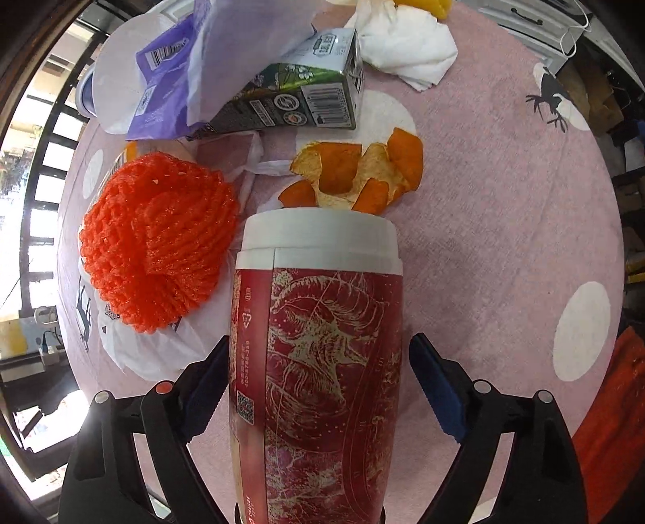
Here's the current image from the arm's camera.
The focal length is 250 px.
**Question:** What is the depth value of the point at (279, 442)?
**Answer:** Approximately 0.062 meters.

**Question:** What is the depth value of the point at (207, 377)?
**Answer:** Approximately 0.080 meters.

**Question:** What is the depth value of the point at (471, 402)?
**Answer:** Approximately 0.063 meters.

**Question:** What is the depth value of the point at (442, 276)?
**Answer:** Approximately 0.109 meters.

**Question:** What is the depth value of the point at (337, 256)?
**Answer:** Approximately 0.071 meters.

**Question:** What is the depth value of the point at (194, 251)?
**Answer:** Approximately 0.100 meters.

